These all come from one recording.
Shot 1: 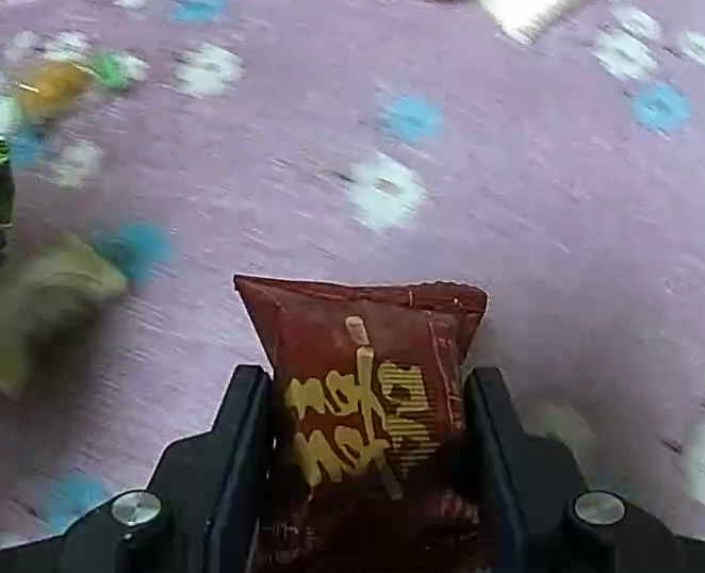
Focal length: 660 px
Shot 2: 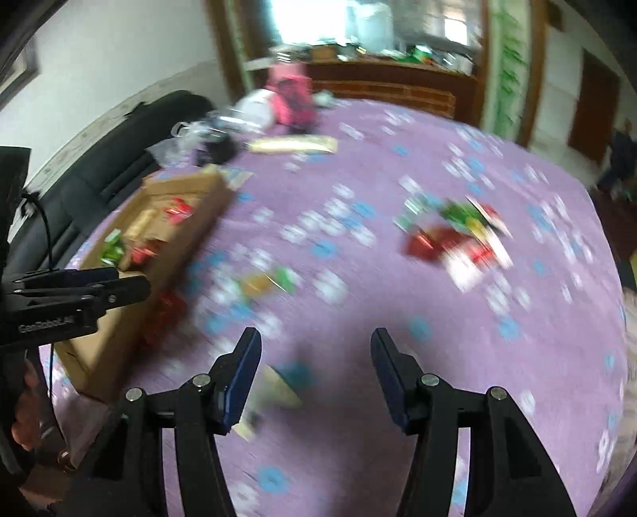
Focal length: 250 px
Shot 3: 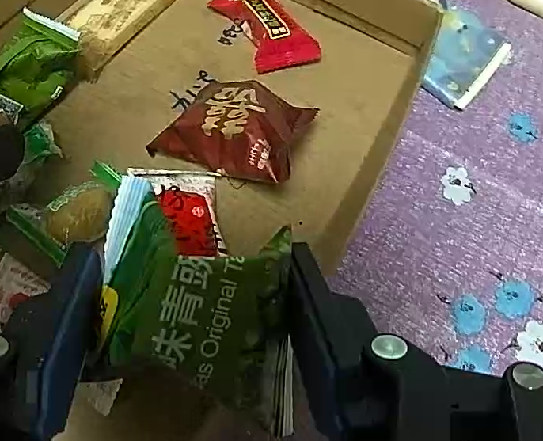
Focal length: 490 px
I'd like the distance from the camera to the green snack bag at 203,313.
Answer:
9.7 centimetres
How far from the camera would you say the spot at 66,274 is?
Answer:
9.3 centimetres
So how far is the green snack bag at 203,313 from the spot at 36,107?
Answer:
15.8 centimetres
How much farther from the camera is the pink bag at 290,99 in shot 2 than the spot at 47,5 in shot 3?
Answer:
12.8 centimetres
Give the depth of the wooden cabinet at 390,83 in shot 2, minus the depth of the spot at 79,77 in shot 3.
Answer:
56.9 centimetres
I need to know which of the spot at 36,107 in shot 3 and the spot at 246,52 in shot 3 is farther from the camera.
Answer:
the spot at 246,52 in shot 3
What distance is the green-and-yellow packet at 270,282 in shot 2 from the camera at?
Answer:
22.5 centimetres
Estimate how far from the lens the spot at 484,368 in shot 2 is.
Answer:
14.9 centimetres
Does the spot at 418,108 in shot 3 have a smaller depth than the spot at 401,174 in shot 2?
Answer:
yep
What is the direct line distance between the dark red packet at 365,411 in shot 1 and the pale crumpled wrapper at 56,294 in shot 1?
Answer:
13.5 centimetres
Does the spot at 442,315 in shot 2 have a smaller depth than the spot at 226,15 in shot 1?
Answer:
yep
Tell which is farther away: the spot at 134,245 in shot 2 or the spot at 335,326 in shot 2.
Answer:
the spot at 134,245 in shot 2
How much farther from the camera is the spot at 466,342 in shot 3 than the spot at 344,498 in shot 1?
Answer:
9.4 centimetres
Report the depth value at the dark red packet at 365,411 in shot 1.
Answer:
10.2 centimetres
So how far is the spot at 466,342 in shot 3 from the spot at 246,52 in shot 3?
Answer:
17.5 centimetres
